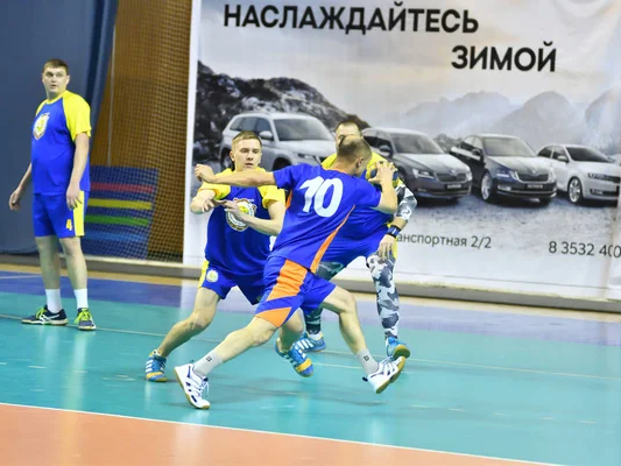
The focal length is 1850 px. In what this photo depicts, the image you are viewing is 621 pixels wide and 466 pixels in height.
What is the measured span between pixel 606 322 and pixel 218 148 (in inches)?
235

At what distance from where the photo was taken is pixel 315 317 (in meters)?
14.1

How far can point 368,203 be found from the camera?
10733 millimetres

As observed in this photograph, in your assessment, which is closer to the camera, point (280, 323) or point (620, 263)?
point (280, 323)

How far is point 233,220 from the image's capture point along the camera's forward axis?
11.4 metres

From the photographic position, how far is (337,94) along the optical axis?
22.2m

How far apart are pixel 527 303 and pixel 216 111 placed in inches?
185

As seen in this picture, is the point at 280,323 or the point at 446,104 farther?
the point at 446,104

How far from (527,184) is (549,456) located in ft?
40.2

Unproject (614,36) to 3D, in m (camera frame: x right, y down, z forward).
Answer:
(3.36, -2.17, 20.46)

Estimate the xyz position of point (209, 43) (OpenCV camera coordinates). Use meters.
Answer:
(-1.25, -2.34, 22.96)

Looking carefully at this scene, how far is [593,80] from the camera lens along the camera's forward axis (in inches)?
810

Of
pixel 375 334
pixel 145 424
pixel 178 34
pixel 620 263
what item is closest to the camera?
pixel 145 424

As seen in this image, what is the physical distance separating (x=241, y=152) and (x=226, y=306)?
24.2 feet

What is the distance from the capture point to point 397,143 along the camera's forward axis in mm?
21710

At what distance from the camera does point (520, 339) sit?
16515 mm

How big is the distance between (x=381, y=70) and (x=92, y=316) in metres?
6.68

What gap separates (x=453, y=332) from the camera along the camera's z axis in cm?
1697

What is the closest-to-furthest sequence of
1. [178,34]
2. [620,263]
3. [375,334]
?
[375,334], [620,263], [178,34]

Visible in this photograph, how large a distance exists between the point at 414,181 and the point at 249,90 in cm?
249

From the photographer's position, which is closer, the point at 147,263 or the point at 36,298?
the point at 36,298

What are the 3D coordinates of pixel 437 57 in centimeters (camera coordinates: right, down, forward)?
(148, -204, 2155)

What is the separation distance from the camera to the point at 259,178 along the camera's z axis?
32.9ft
